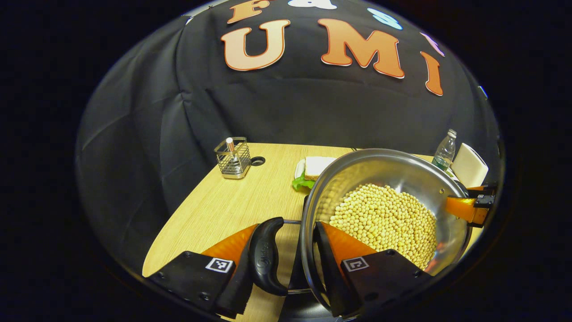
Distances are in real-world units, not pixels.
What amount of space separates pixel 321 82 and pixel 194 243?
63.4cm

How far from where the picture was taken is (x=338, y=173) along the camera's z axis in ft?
0.543

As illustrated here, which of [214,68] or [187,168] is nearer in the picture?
[214,68]

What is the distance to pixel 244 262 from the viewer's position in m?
0.067

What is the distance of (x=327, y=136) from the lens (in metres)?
0.551

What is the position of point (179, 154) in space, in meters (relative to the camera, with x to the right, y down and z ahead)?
(-0.494, -0.044, 0.532)

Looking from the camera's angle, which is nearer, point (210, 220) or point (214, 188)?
point (210, 220)

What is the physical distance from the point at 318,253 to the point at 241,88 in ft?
1.985

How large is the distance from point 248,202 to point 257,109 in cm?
41.4

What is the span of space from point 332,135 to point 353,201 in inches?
16.16

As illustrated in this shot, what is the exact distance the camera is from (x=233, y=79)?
0.456m

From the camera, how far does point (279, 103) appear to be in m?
0.504

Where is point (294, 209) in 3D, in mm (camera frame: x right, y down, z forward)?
(19, 111, 286)

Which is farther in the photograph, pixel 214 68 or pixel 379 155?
pixel 214 68

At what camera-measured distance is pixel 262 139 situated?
0.619 meters

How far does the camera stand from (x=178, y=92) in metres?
0.455

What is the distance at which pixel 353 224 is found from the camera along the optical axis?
0.525 ft

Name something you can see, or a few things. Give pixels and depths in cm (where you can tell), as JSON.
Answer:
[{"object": "wire basket", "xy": [232, 158]}, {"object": "pot", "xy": [384, 210]}, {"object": "sandwich", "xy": [313, 169], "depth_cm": 34.7}]
